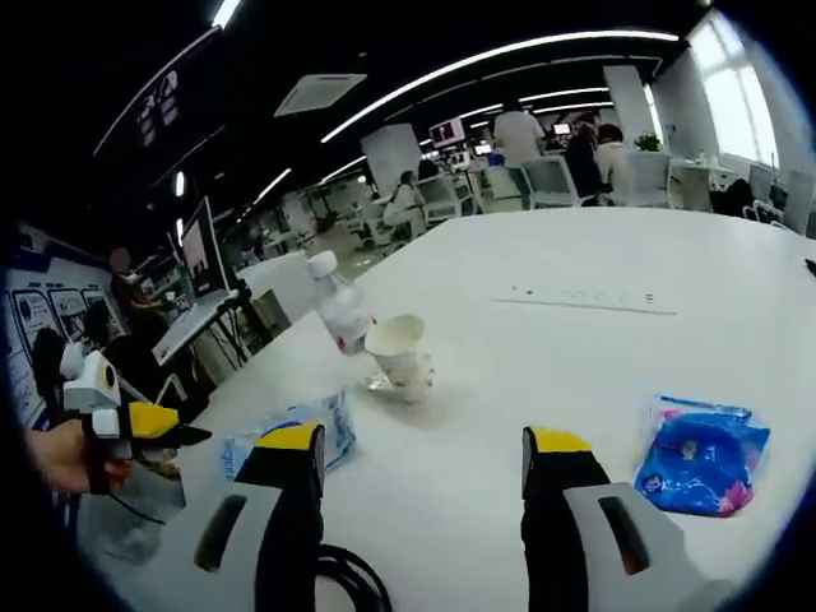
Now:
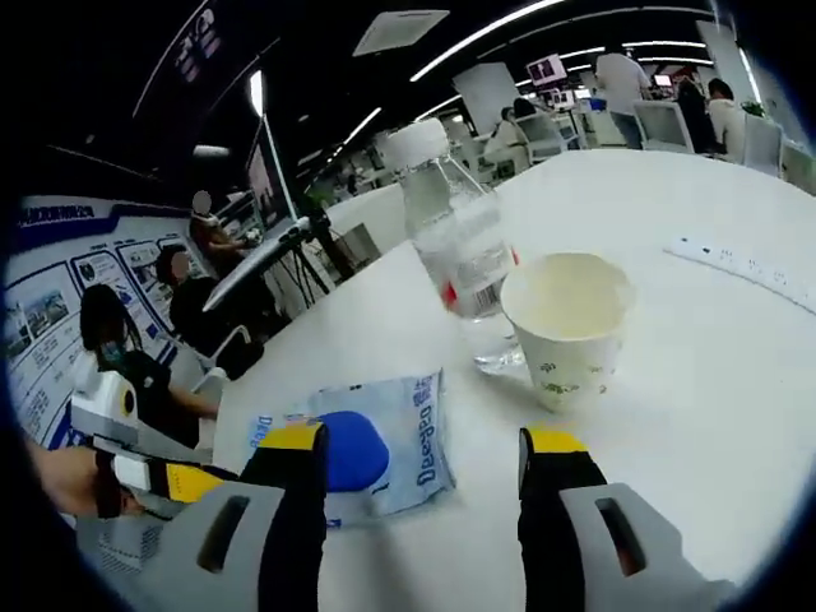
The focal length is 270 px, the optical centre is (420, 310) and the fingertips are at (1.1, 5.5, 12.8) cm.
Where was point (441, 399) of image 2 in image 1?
[344, 404]
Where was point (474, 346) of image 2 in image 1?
[359, 372]
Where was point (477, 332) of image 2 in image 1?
[359, 364]
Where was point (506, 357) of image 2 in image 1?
[377, 376]
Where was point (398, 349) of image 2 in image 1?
[315, 381]
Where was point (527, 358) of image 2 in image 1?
[384, 373]
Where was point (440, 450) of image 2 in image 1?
[346, 425]
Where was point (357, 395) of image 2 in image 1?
[294, 412]
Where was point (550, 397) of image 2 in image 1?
[400, 390]
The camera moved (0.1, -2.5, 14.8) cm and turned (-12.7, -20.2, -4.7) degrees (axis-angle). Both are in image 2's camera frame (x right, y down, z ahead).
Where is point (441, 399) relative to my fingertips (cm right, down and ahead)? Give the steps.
Match in image 1: (344, 404)
Lens distortion: too large to triangulate
Estimated depth ≈ 19.2 cm
Right of the camera ≈ 1.6 cm
Down from the camera ≈ 6.6 cm
From the fingertips = (right, down, depth) − fingertips = (1.6, 6.6, 19.2) − (1.1, 5.5, 12.8) = (0.5, 1.1, 6.4) cm
If I closed now, would that point be between the fingertips? no
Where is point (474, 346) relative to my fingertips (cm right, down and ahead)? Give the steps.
Match in image 1: (359, 372)
Lens distortion: small
Corrected for the turn = (359, 372) rotated by (12.7, 20.2, 4.7) degrees = (454, 309)
Parallax in y = 309 − 346 = -37 px
Pixels from centre = 309 − 310 = -1 px
Depth = (focal length × move down − pixels from centre × move ahead) / parallax = (270 × (-2.5) − (-1) × 14.8) / (-37) = (-675 − (-14.8)) / (-37) = -660.2 / (-37) = 17.8 cm
Right of the camera = (x − centre x) × depth / focal length = (474 − 420) × 17.8 / 270 = 3.6 cm
Down from the camera = (y − centre y) × depth / focal length = (346 − 310) × 17.8 / 270 = 2.4 cm
From the fingertips = (right, down, depth) − fingertips = (3.6, 2.4, 17.8) − (1.1, 5.5, 12.8) = (2.5, -3.1, 5.0) cm
If I closed now, would that point be between the fingertips? no
